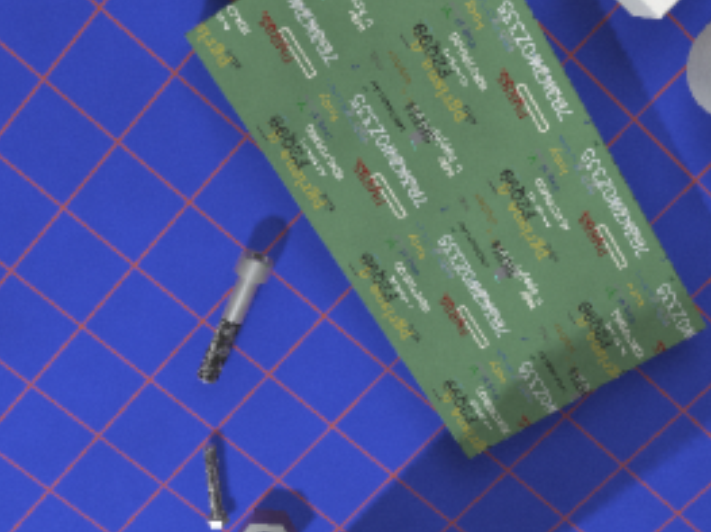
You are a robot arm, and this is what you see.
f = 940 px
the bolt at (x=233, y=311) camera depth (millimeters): 413
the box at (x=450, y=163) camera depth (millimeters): 384
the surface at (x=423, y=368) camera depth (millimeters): 410
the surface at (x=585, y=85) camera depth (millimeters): 393
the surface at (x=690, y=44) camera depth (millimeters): 386
